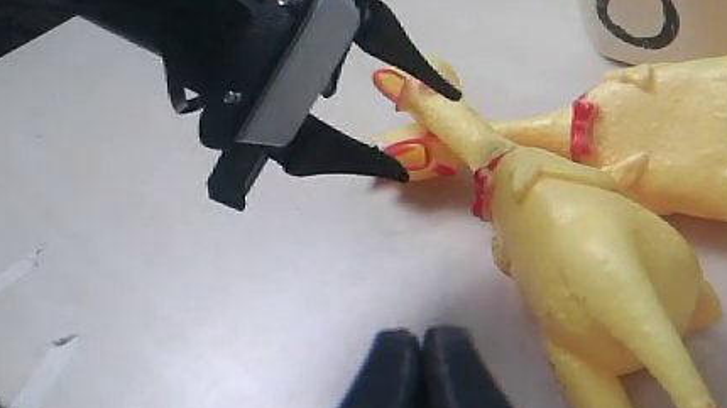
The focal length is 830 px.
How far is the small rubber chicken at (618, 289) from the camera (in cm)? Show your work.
Physical size ≈ 7.6 cm
Endpoints: (544, 335), (689, 246)
Apparent size = √((689 − 544)² + (335 − 246)²) = 170 px
Depth = focal length × physical size ÷ apparent size = 830 × 7.6 ÷ 170 = 37.1 cm
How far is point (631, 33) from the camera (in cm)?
55.9
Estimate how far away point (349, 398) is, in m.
0.095
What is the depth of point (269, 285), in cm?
51.5
